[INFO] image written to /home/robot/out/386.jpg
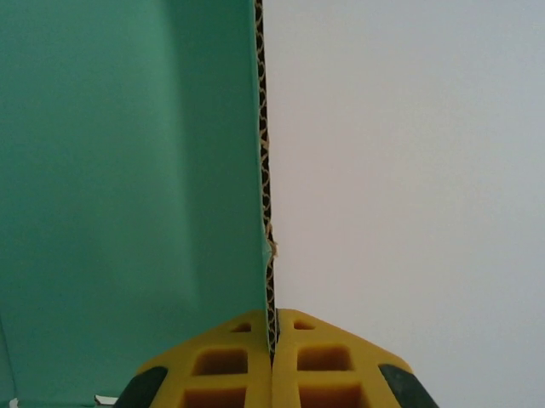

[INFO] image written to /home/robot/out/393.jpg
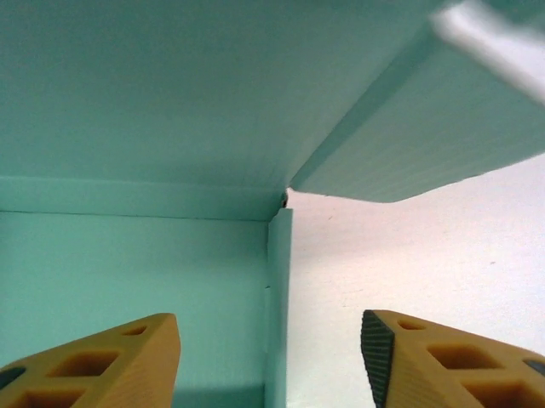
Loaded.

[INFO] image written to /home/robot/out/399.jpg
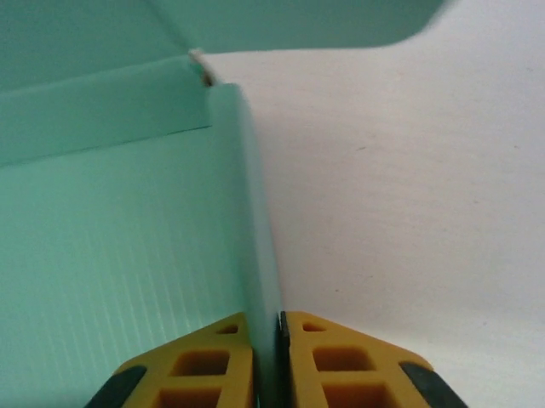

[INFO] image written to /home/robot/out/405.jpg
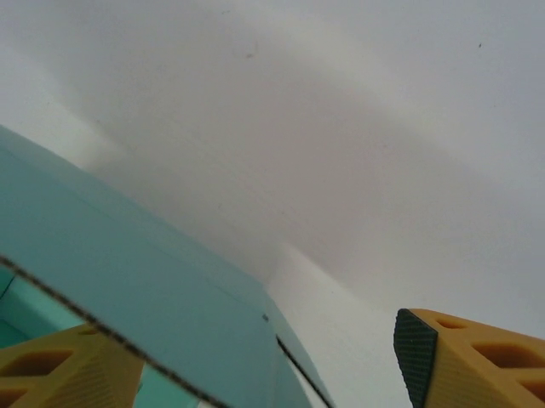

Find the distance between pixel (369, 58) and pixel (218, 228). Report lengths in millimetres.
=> 160mm
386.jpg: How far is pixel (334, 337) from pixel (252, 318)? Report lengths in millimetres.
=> 23mm
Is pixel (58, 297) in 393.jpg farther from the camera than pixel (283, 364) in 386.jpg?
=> Yep
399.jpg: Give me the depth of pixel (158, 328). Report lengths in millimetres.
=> 107mm
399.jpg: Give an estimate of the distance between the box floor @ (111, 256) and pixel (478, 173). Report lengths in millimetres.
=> 117mm
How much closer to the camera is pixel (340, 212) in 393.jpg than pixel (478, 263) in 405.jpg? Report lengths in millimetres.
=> 41mm
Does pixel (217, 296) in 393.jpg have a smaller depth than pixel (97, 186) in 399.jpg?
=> Nope
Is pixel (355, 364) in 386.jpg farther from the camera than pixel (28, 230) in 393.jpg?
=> Nope
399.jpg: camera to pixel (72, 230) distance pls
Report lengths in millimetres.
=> 107mm
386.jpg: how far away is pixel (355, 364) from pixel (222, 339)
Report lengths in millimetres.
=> 29mm
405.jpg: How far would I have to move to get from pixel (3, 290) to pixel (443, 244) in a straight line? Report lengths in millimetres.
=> 282mm
